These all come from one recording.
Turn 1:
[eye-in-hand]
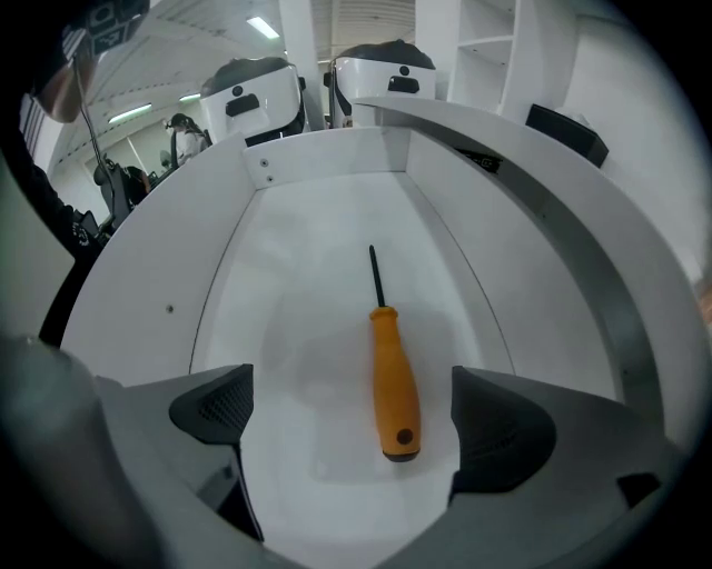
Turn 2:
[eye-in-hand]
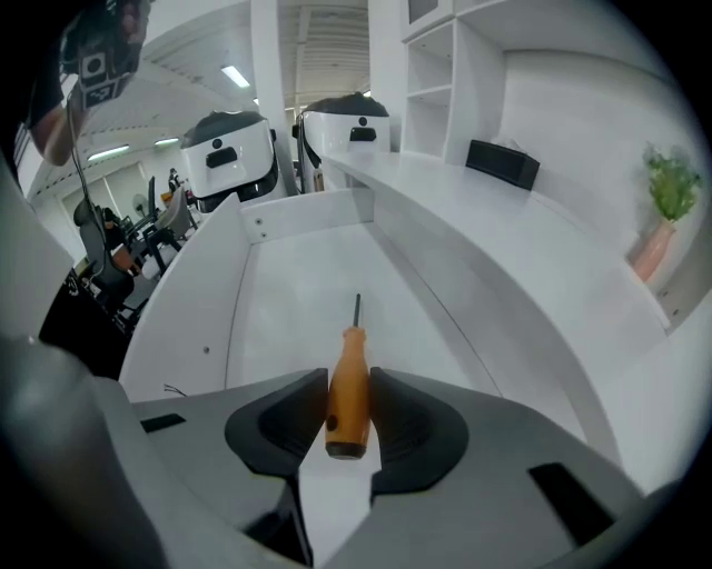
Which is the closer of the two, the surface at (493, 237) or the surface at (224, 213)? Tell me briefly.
It looks like the surface at (493, 237) is nearer.
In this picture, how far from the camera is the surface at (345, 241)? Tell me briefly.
31.8 centimetres.
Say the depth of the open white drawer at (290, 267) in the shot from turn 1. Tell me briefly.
Roughly 16.1 centimetres.
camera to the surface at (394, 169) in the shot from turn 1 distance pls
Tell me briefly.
I'd say 26.8 centimetres.
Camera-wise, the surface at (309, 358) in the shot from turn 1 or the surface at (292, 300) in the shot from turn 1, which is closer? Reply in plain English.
Going with the surface at (309, 358) in the shot from turn 1.
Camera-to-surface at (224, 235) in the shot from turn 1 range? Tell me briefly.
The depth is 17.8 centimetres.
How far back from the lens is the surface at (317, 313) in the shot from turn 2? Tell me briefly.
I'd estimate 20.5 centimetres.
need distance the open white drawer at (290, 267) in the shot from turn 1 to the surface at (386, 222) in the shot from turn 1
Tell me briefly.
Somewhere around 11.9 centimetres.
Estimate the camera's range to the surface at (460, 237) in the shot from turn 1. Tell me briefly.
Its depth is about 16.5 centimetres.
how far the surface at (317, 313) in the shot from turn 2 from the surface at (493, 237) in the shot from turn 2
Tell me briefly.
Close to 19.3 centimetres.
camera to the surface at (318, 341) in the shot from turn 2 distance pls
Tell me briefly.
It's about 17.8 centimetres away.
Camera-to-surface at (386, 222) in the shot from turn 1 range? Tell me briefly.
About 19.0 centimetres.
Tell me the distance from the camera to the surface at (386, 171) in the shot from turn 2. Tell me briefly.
23.5 centimetres.
